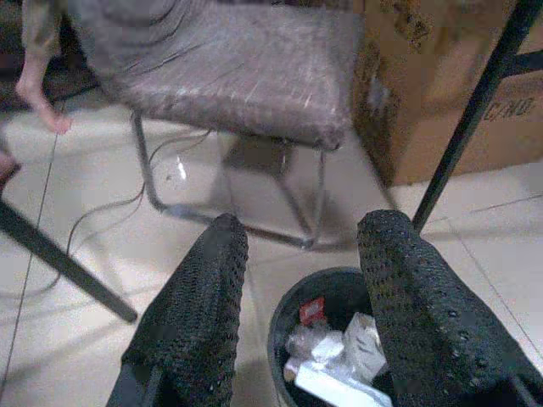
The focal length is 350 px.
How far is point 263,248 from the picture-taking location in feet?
2.794

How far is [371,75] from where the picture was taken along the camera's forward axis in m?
0.940

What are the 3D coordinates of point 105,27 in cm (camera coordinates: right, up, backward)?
(-26.4, 27.2, -52.6)

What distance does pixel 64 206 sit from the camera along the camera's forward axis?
3.046 ft

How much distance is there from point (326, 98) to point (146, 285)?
58.1 cm

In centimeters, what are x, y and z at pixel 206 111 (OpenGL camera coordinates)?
(-11.8, 15.5, -58.0)

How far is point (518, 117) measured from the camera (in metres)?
0.835

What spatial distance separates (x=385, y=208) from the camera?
911 mm

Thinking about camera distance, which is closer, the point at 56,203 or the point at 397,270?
the point at 397,270

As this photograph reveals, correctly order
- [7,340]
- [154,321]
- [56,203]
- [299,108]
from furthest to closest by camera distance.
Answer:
[56,203], [7,340], [299,108], [154,321]

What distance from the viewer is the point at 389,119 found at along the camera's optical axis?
35.23 inches

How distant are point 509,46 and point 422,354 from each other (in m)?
0.571

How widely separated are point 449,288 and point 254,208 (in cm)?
85.4

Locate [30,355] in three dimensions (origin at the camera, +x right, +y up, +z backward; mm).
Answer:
(-514, -320, -711)

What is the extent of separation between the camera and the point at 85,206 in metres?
0.927

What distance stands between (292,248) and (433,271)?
79.1 centimetres

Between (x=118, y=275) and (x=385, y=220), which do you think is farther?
(x=118, y=275)

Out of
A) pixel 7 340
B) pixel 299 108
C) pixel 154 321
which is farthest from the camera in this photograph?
pixel 7 340

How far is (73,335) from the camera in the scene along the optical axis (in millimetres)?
732

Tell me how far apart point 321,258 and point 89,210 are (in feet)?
2.069

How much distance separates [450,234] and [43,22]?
120.0 centimetres

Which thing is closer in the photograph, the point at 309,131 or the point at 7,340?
the point at 309,131

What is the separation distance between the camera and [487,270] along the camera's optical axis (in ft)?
2.684
